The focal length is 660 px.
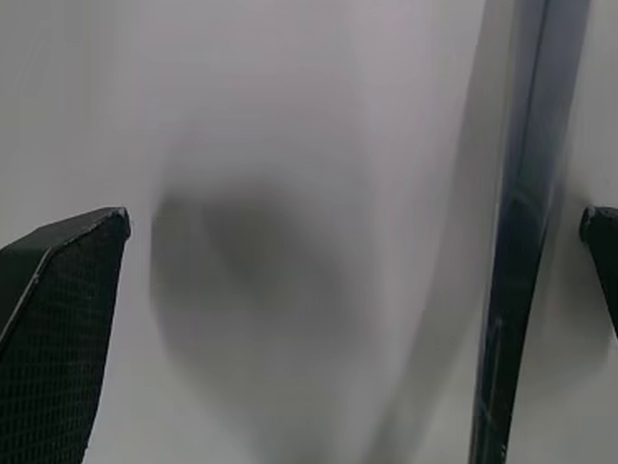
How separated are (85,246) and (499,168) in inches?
2.44

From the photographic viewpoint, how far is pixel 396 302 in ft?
0.345

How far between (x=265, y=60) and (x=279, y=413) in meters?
0.058

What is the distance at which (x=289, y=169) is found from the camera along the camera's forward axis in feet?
0.350

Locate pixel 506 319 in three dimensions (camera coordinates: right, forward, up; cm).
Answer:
(2.9, 10.1, -1.3)

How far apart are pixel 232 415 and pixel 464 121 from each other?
0.196ft

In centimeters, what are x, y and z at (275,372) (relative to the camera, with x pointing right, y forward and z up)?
(-0.5, 10.7, -2.3)

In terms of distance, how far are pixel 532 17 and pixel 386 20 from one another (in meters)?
0.022

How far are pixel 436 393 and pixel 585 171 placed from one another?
41 millimetres

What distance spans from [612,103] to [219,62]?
0.204ft

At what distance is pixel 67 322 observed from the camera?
0.249 feet

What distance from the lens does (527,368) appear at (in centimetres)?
10.2

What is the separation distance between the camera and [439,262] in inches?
4.10

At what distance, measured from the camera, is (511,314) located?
0.100 metres

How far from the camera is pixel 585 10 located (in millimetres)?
97

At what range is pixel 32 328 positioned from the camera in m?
0.067

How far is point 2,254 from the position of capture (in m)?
0.072

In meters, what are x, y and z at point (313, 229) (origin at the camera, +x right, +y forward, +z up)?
(0.001, 0.106, 0.001)
